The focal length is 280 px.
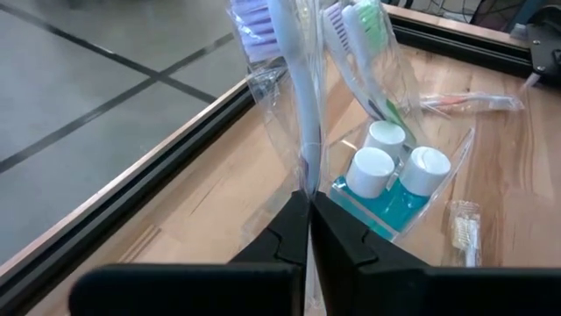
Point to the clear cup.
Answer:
[399,190]

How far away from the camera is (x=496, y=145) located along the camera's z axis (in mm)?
325

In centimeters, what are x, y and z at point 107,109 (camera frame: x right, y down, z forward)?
(-103.7, -30.5, 166.7)

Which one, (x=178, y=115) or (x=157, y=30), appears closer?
(x=178, y=115)

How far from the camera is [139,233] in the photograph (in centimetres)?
21.9

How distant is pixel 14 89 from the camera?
1.753 meters

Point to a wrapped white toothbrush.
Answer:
[294, 79]

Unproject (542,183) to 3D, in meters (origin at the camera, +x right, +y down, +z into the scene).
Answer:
(0.266, 0.024, 0.288)

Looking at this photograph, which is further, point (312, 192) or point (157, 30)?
point (157, 30)

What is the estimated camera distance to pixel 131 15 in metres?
2.641

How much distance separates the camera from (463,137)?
33.1 cm

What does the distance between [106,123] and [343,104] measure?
1634 millimetres

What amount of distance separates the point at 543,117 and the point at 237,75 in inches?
73.49

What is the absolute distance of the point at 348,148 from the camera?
0.304 metres

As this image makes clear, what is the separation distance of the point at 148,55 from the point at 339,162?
226.8 centimetres

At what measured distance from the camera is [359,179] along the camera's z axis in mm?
159

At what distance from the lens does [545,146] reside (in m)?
0.329

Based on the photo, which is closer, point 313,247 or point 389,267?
point 389,267

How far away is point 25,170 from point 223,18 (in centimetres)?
207.6
